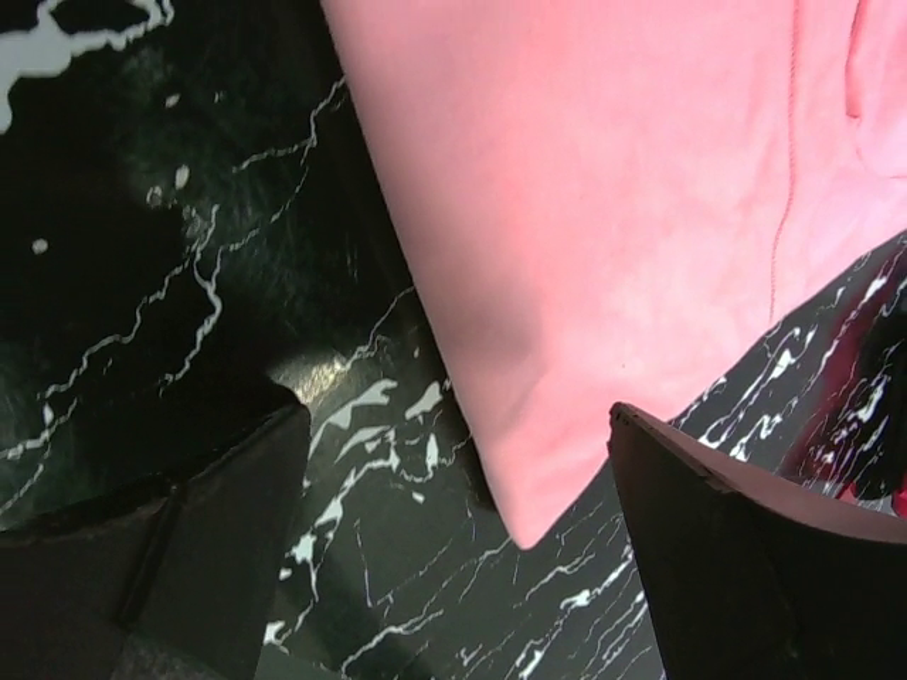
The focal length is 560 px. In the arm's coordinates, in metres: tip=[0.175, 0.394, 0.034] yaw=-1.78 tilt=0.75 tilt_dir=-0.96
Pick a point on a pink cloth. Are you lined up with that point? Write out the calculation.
Pink cloth: pixel (621, 180)
Spot straight below the gripper: (406, 384)
Offset right in the image ≈ 0.070 m
Offset up in the image ≈ 0.059 m
Image right, in the arm's axes = (cos(yaw), sin(yaw)) = (cos(-1.78), sin(-1.78)) = (-0.208, -0.978)
Image up, in the arm's axes = (-sin(yaw), cos(yaw)) = (0.978, -0.208)
Move = offset right × image right + offset up × image up = 0.070 × (-0.208, -0.978) + 0.059 × (0.978, -0.208) = (0.043, -0.081) m
Target = tip + move = (0.175, 0.394) + (0.043, -0.081) = (0.218, 0.313) m
Length of the move = √(0.043² + (-0.081)²) = 0.092 m
Lined up (within 0.02 m)? 0.092 ≥ 0.02, so no
